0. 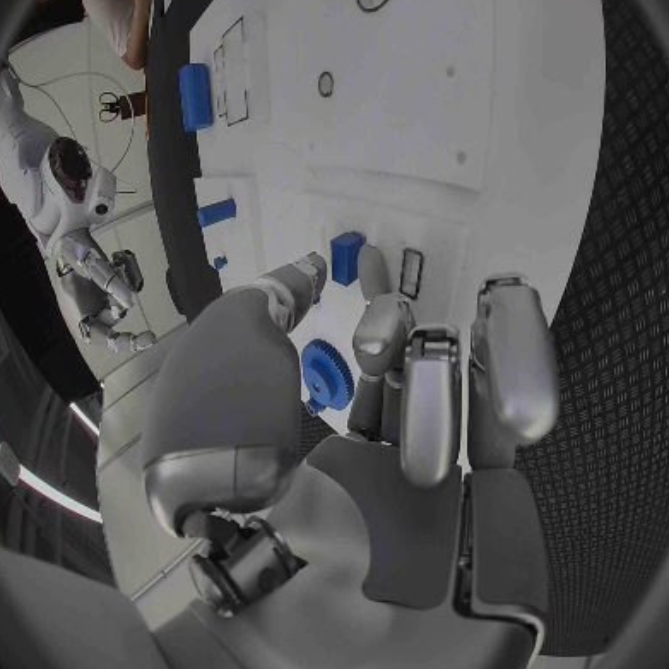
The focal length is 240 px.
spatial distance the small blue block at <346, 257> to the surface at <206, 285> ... 442 mm
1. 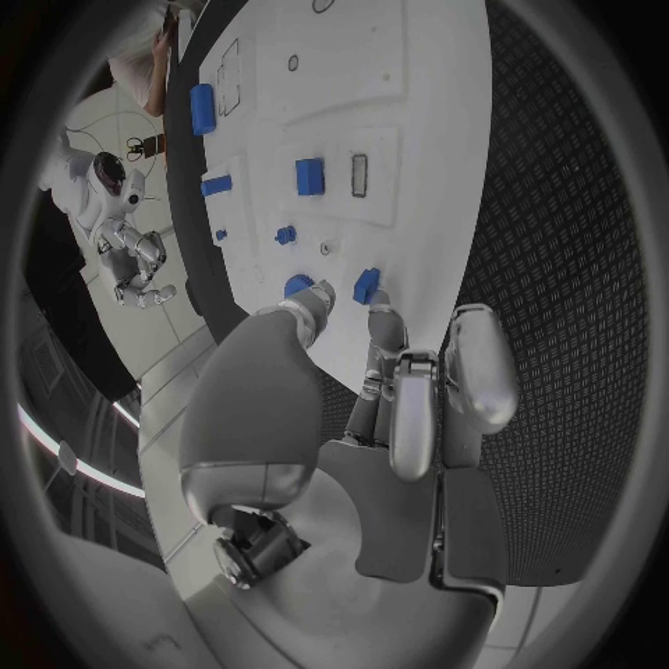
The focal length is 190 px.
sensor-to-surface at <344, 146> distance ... 105 mm
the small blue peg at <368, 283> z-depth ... 132 mm
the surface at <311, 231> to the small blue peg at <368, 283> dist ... 76 mm
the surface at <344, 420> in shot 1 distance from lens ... 291 mm
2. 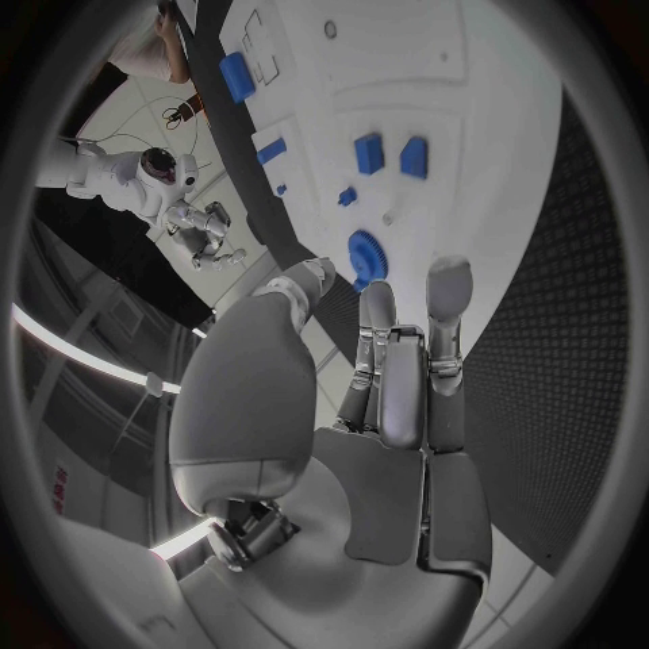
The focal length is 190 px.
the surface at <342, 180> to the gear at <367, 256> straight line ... 74 mm
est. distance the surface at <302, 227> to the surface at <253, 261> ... 2071 mm
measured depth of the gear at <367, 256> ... 204 mm
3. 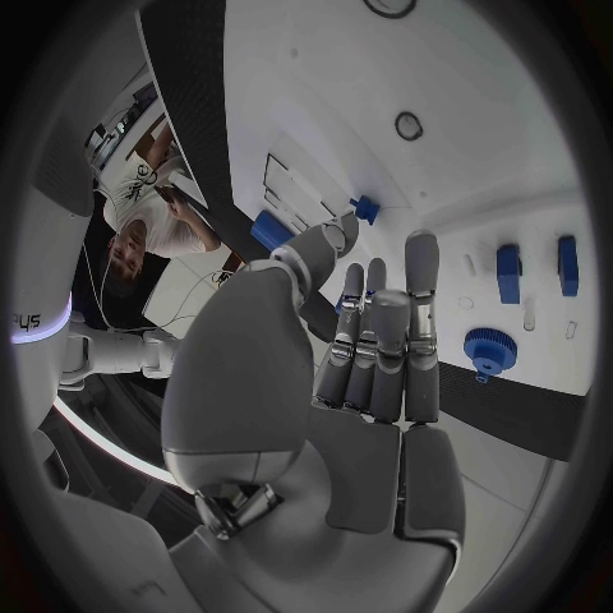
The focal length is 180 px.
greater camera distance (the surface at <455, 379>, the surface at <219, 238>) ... the surface at <219, 238>
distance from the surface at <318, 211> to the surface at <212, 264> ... 1357 mm
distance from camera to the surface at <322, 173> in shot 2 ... 198 mm
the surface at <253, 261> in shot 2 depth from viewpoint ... 2173 mm
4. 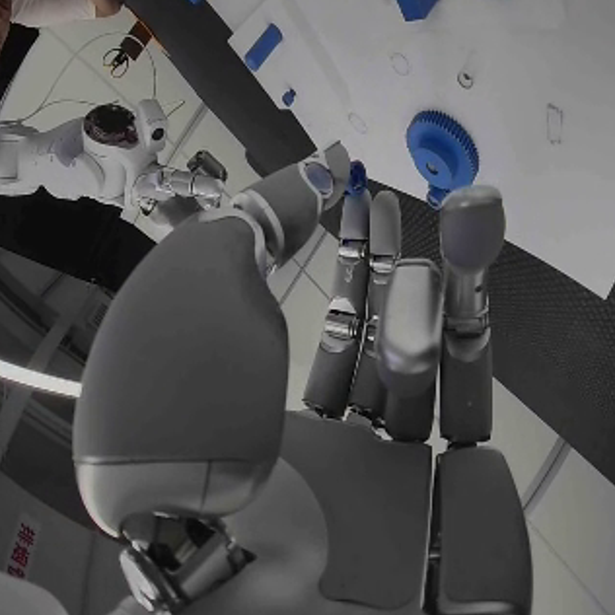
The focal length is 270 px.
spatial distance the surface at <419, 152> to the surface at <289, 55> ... 142 mm
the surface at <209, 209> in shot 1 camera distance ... 258 mm
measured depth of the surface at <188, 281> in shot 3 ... 1141 mm
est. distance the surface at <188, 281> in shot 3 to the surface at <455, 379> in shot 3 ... 1523 mm
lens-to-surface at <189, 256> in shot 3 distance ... 1123 mm
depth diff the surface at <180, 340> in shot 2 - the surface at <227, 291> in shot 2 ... 811 mm
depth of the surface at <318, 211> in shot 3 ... 130 mm
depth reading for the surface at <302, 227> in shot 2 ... 363 mm
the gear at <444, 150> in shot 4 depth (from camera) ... 161 mm
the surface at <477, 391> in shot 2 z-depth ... 183 mm
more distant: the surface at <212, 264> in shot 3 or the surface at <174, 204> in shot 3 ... the surface at <212, 264> in shot 3
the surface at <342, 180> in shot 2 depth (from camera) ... 178 mm
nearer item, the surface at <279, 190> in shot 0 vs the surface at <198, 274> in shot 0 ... the surface at <279, 190> in shot 0
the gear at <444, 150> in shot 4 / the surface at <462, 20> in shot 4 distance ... 85 mm
